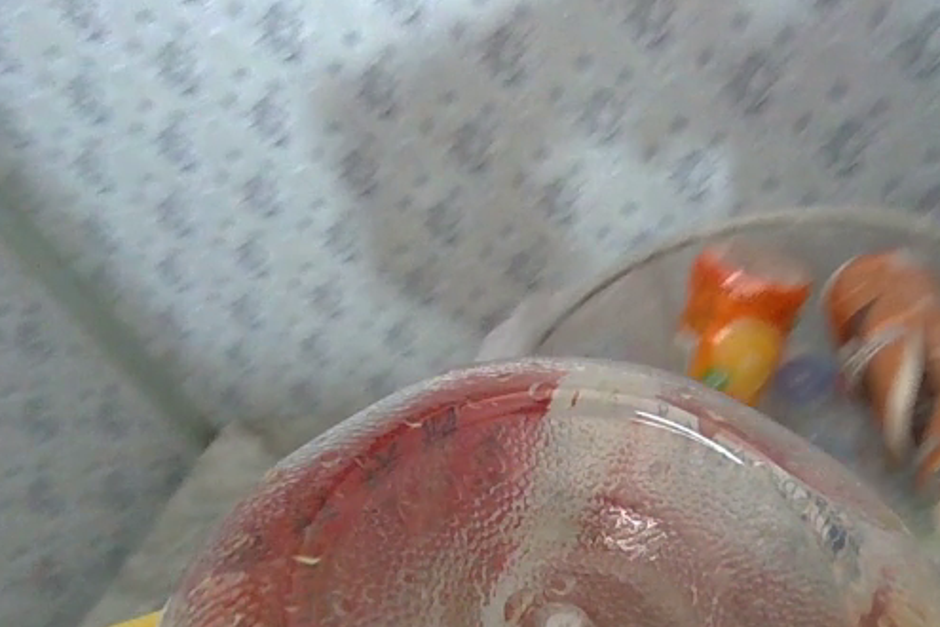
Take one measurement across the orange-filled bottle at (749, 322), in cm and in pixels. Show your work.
Real size ≈ 5.7 cm
Endpoints: (689, 296), (786, 339)
Size in pixels = √((786 - 689)² + (339 - 296)²) = 106 px
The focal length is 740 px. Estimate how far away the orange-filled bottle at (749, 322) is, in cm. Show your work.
Depth = focal length · real size / size in pixels = 740 · 5.7 / 106 = 39.8 cm
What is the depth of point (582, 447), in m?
0.077
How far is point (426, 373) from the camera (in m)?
0.830
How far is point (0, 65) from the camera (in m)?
0.676
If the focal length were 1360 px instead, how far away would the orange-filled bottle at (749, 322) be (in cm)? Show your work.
Depth = focal length · real size / size in pixels = 1360 · 5.7 / 106 = 73.1 cm
